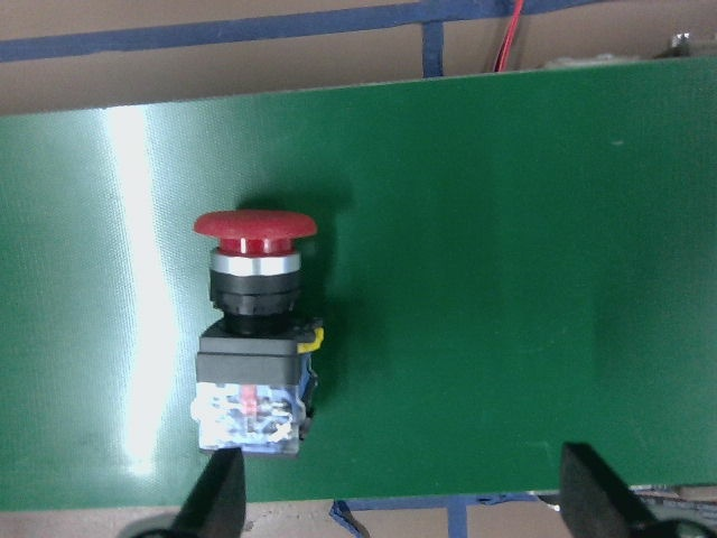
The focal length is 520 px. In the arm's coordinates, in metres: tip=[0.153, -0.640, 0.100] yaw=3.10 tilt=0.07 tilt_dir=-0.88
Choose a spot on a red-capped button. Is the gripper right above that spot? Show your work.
Red-capped button: pixel (248, 232)
Going straight down, the gripper lands at: (397, 417)
Gap right in the picture: about -0.045 m
Gap up in the picture: about 0.070 m
Picture right, in the arm's axes = (cos(yaw), sin(yaw)) = (cos(3.10), sin(3.10)) = (-0.999, 0.042)
Picture up, in the arm's axes = (-sin(yaw), cos(yaw)) = (-0.042, -0.999)
Move = gap right * picture right + gap up * picture up = -0.045 * (-0.999, 0.042) + 0.070 * (-0.042, -0.999) = (0.042, -0.072) m
Goal = tip + move = (0.153, -0.640) + (0.042, -0.072) = (0.195, -0.712) m
Length of the move = sqrt(0.042^2 + (-0.072)^2) = 0.083 m
Lined up (within 0.02 m)? 0.083 >= 0.02, so no
